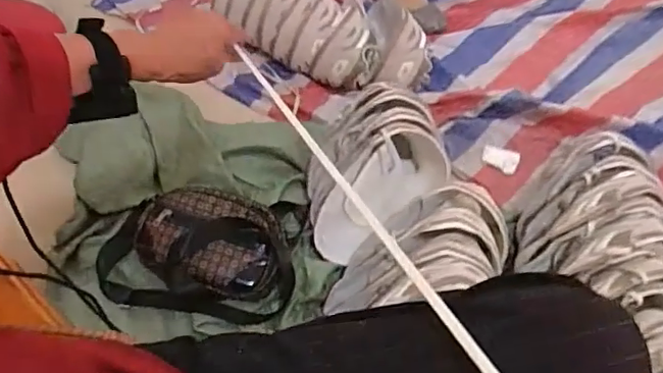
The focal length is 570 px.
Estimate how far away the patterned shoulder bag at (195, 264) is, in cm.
90.7
